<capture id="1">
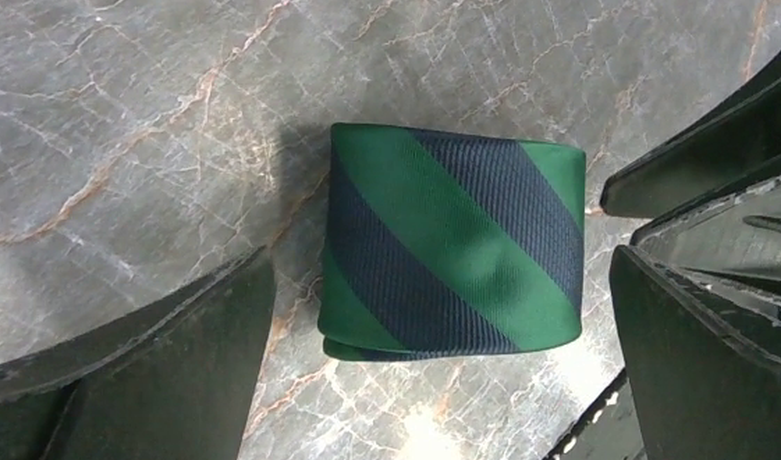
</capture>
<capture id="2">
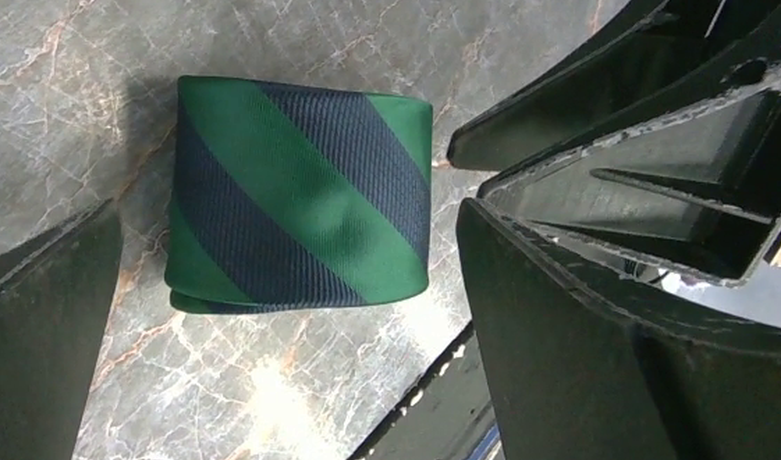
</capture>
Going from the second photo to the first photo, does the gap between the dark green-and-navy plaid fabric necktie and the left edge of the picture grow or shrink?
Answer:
Grow.
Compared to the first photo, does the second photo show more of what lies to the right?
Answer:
Yes.
